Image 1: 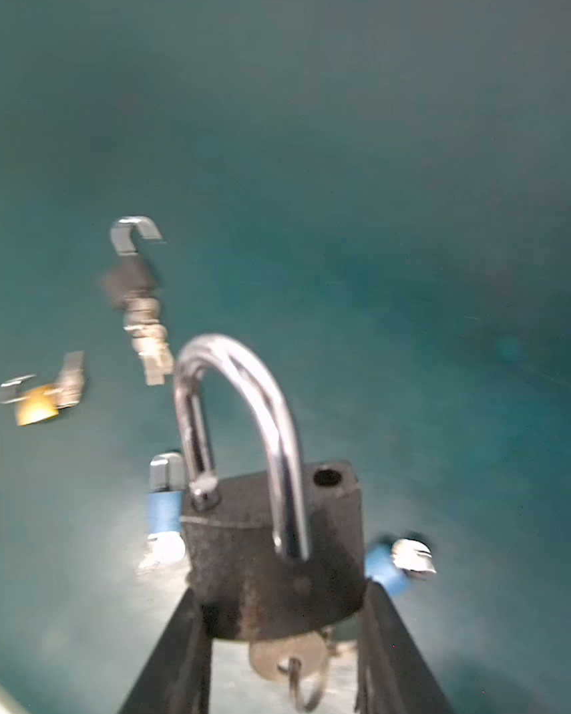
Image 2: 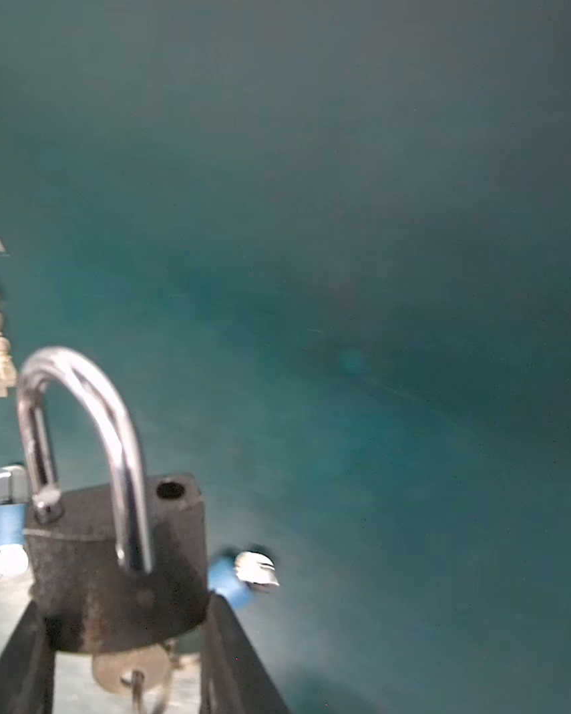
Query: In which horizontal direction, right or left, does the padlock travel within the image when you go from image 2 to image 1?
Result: right
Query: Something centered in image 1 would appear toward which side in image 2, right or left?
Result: left
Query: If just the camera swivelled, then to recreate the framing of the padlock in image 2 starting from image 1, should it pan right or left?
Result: right
